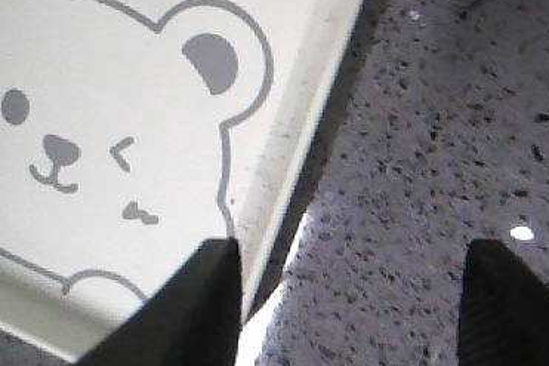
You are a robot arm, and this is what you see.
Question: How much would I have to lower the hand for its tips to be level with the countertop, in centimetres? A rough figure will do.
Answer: around 7cm

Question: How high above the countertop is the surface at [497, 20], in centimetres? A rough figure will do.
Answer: around 0cm

